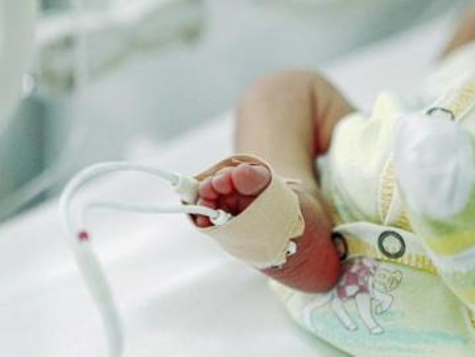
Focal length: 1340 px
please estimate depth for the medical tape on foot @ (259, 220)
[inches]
Approximately 17.4 inches.
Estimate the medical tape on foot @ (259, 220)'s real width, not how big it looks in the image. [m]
Close to 0.034 meters.
